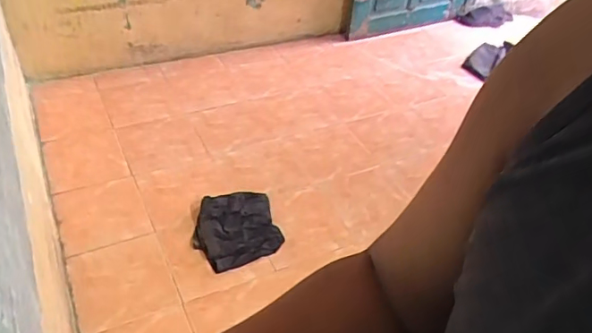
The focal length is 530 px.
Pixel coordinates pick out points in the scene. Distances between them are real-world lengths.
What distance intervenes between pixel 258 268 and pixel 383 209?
484 millimetres

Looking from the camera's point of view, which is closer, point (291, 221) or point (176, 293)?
point (176, 293)

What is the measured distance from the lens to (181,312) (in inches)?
60.36

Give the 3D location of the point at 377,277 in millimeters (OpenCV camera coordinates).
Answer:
(58, 78, 373)

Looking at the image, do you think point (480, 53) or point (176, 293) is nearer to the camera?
point (176, 293)

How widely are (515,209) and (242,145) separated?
1881mm

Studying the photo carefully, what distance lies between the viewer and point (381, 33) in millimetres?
2838

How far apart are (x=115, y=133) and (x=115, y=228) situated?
1.853 ft

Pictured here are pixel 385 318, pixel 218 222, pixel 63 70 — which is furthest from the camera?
pixel 63 70

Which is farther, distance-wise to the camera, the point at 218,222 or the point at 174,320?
the point at 218,222

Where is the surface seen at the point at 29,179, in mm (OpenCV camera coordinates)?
(-812, 39, 1612)

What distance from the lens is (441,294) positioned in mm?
367

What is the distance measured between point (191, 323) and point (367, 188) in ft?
2.618

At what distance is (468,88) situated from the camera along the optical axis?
2487 millimetres

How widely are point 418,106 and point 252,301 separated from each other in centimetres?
121.8

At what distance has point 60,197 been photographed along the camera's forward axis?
183.2 centimetres

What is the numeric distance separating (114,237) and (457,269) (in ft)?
5.163

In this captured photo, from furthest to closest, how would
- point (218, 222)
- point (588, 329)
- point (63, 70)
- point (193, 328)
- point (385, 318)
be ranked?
1. point (63, 70)
2. point (218, 222)
3. point (193, 328)
4. point (385, 318)
5. point (588, 329)

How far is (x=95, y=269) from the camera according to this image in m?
1.589

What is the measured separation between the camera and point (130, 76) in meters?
2.522

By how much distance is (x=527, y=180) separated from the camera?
227 mm

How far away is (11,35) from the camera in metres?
2.296

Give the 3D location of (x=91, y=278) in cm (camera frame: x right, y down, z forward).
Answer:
(-60.2, 33.1, 156.2)
